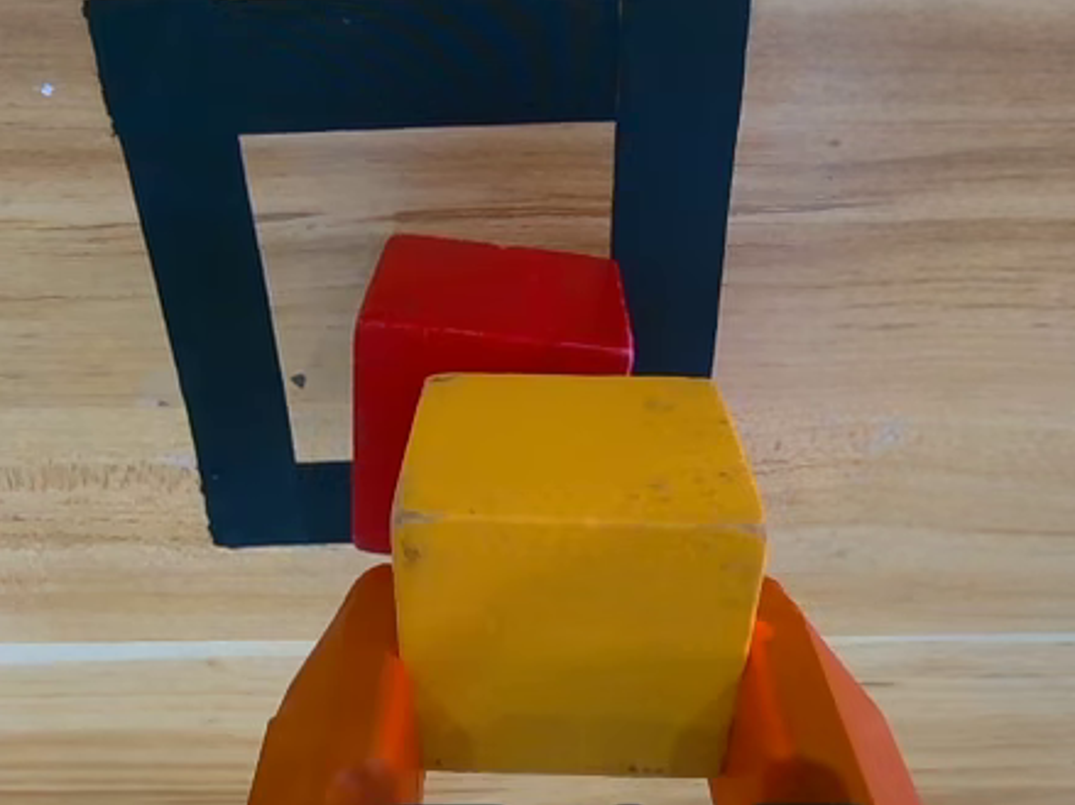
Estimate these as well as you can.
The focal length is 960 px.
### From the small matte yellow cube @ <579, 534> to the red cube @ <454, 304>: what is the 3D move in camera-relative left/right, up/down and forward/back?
left: 1.6 centimetres, up: 3.4 centimetres, forward: 3.4 centimetres

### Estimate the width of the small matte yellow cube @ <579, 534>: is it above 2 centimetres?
yep

